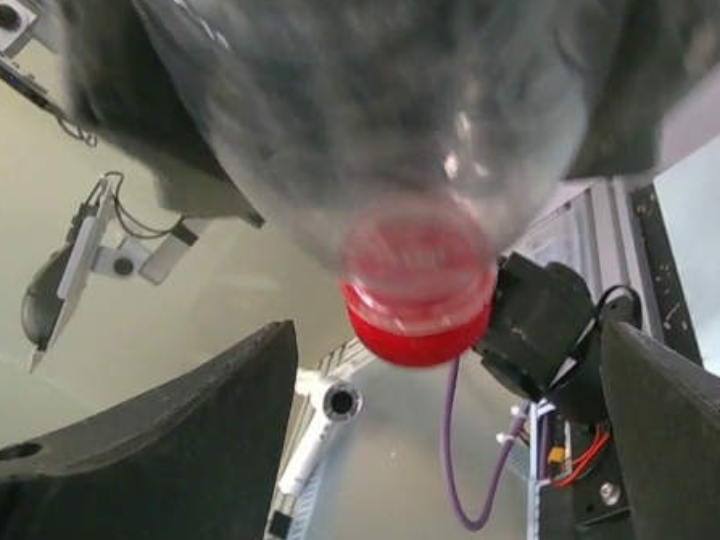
- range to the bottle @ (382, 54): 6.2 centimeters
- the bottle @ (382, 54) offset left or right: 0.6 centimeters to the left
